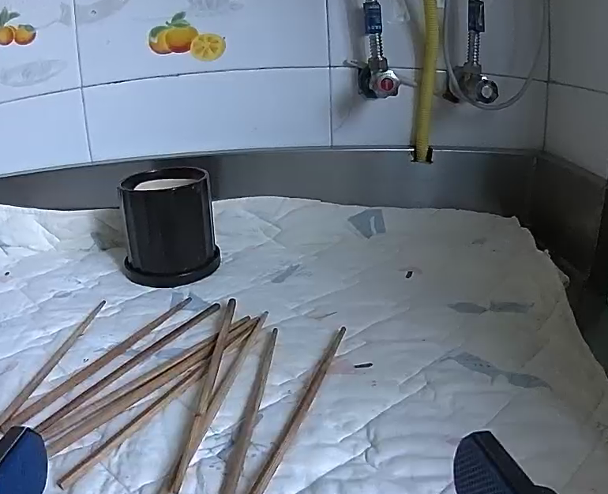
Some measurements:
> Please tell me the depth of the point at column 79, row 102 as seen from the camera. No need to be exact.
0.60 metres or so.
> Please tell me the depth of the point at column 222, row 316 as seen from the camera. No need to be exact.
0.46 metres or so.
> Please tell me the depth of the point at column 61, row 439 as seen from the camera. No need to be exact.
0.29 metres or so.
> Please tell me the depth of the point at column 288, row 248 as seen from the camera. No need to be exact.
0.61 metres or so.
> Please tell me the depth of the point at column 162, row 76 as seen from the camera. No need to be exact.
0.60 metres or so.
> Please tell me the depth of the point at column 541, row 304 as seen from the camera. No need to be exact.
0.46 metres or so.
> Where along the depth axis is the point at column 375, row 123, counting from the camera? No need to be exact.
Roughly 0.65 metres from the viewpoint.
